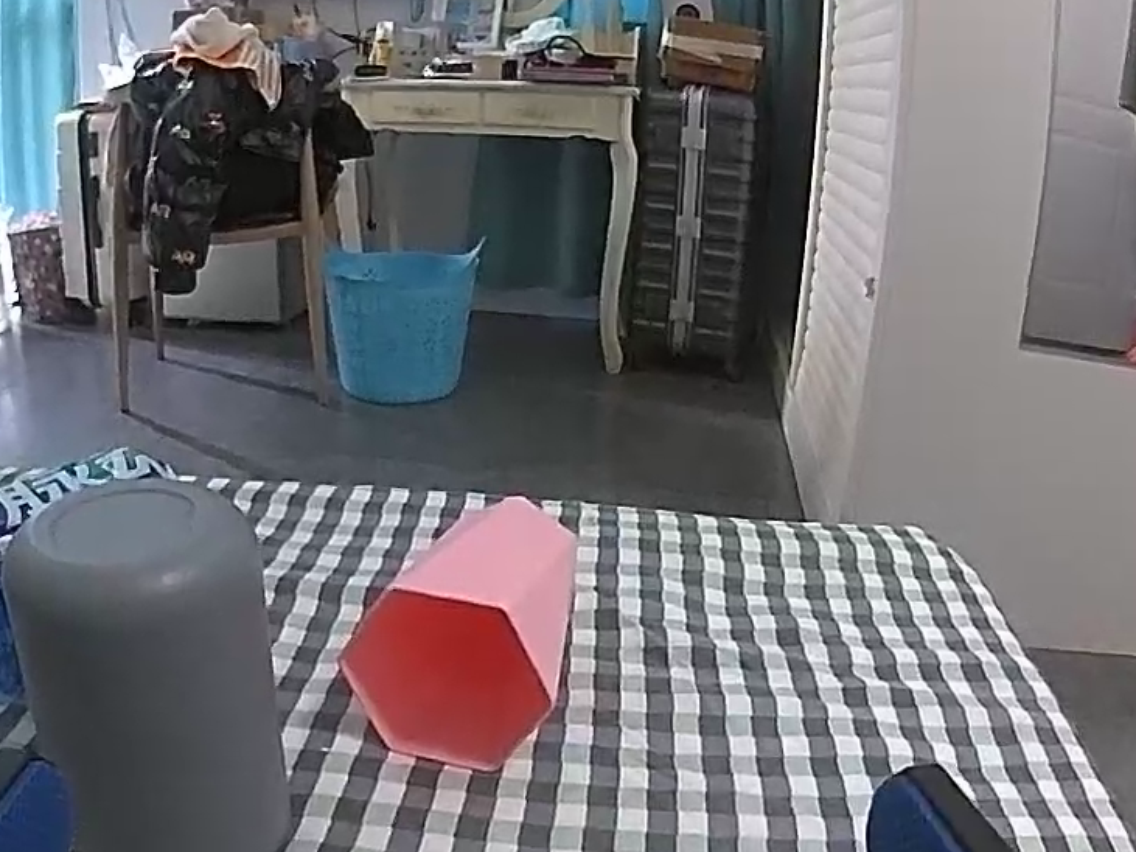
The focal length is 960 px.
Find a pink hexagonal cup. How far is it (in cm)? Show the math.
Location: (453, 659)
Edges: (406, 570), (551, 706)
Apparent size = sqrt((551 - 406)^2 + (706 - 570)^2) = 199 px
Real size ≈ 6.1 cm
Depth = focal length * real size / apparent size = 960 * 6.1 / 199 = 29.4 cm
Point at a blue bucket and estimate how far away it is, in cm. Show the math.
Location: (400, 308)
Edges: (402, 252), (409, 403)
Apparent size = sqrt((409 - 402)^2 + (403 - 252)^2) = 151 px
Real size ≈ 33.8 cm
Depth = focal length * real size / apparent size = 960 * 33.8 / 151 = 214.9 cm
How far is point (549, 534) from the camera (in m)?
0.349
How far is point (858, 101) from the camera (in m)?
1.362
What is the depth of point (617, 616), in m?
0.382
